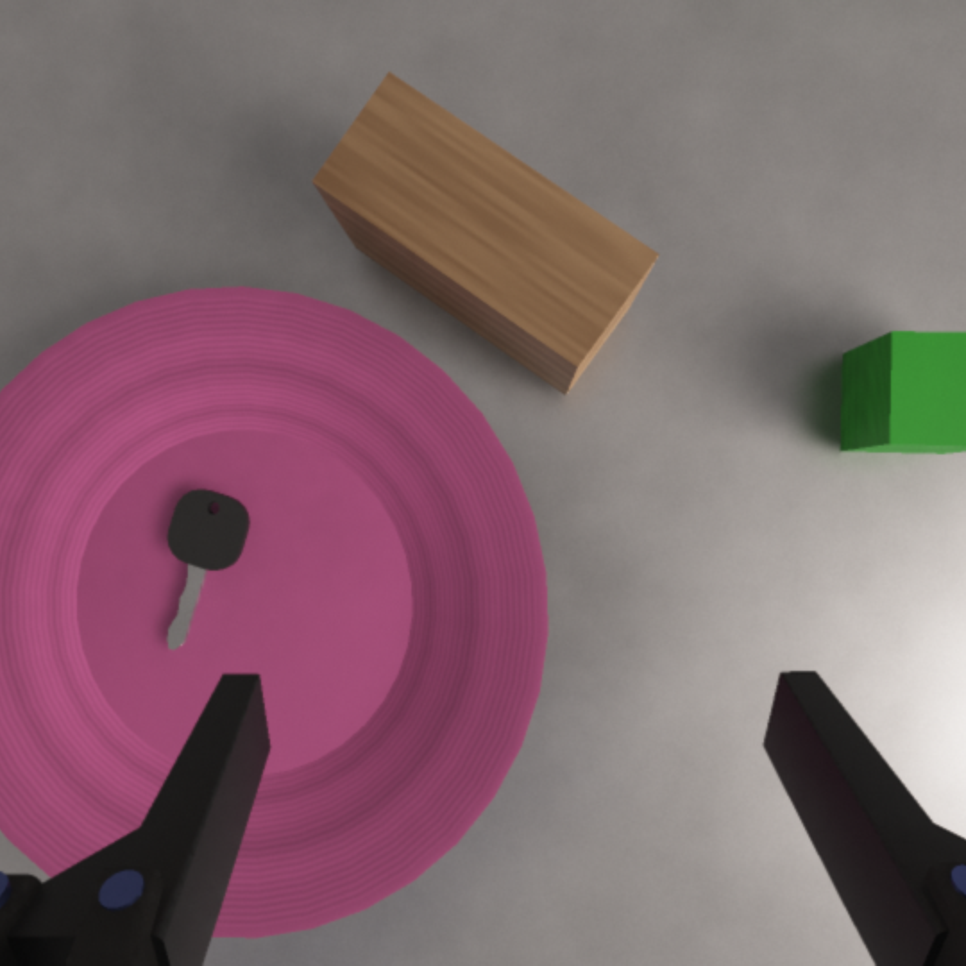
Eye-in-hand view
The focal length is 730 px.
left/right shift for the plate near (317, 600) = 0.054 m left.
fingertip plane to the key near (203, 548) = 0.104 m.
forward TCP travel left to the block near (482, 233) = 0.096 m.
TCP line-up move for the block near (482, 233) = 0.004 m left and 0.066 m up.
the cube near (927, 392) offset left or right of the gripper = 0.112 m right.
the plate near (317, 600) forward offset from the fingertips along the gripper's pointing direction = 0.097 m.
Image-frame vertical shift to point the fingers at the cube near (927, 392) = Up.
